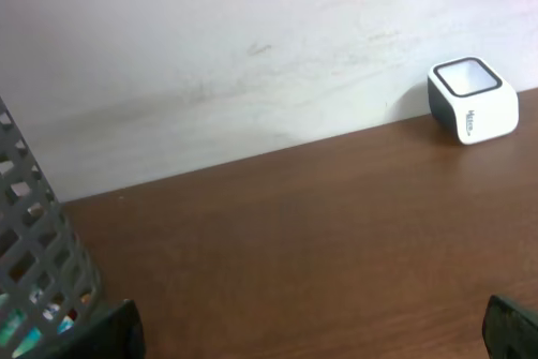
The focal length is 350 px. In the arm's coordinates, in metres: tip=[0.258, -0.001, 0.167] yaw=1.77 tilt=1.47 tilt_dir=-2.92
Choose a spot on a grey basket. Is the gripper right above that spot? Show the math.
Grey basket: pixel (33, 271)
Going straight down, the gripper lands: below the image
Error right in the image ≈ -0.238 m
Error up in the image ≈ 0.130 m
Image right, in the arm's axes = (cos(yaw), sin(yaw)) = (cos(1.77), sin(1.77)) = (-0.198, 0.980)
Image up, in the arm's axes = (-sin(yaw), cos(yaw)) = (-0.980, -0.198)
Move = error right * image right + error up * image up = -0.238 * (-0.198, 0.980) + 0.130 * (-0.980, -0.198) = (-0.080, -0.259) m
Target = tip + move = (0.258, -0.001) + (-0.080, -0.259) = (0.178, -0.260) m
Length of the move = sqrt((-0.080)^2 + (-0.259)^2) = 0.271 m
Lined up (within 0.02 m)? 0.271 >= 0.02, so no
